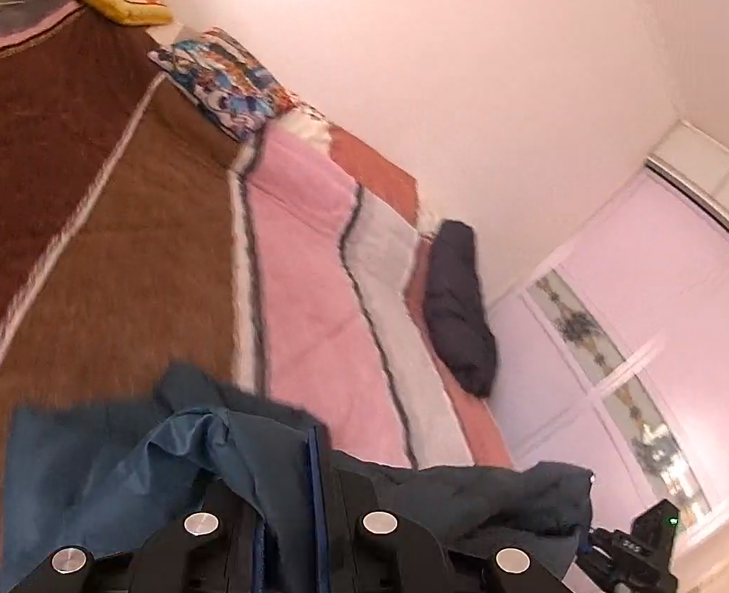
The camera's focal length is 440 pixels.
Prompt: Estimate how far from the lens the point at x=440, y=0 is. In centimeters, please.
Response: Maybe 127.8 centimeters.

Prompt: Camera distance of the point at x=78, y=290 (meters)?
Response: The depth is 0.377 meters.

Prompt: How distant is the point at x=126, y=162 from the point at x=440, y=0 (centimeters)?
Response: They're about 126.5 centimeters apart.

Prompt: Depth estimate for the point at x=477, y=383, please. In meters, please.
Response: The camera is 1.278 meters from the point at x=477, y=383.

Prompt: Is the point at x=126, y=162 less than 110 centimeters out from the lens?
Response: yes

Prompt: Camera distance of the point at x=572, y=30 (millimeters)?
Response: About 1430 millimeters from the camera.

